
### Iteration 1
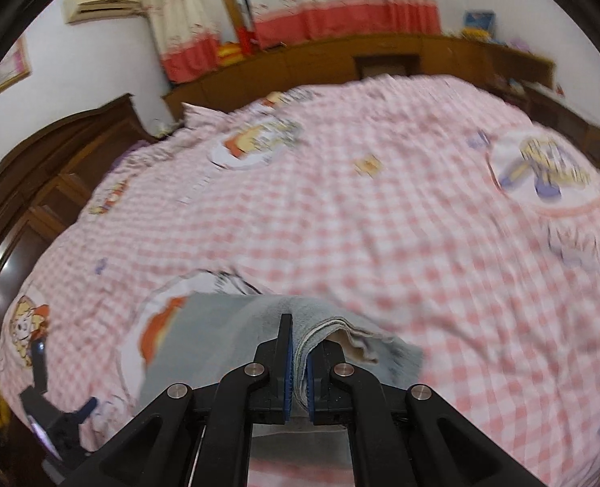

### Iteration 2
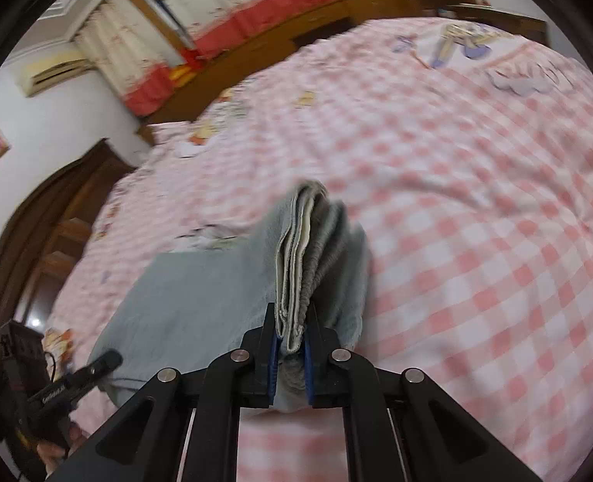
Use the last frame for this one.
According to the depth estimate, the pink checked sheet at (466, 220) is 16.1cm from the camera.
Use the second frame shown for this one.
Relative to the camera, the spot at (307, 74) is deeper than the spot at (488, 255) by 32.7cm.
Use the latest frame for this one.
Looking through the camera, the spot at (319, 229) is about 12.1cm away.
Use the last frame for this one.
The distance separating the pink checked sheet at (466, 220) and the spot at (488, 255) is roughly 3.7cm.
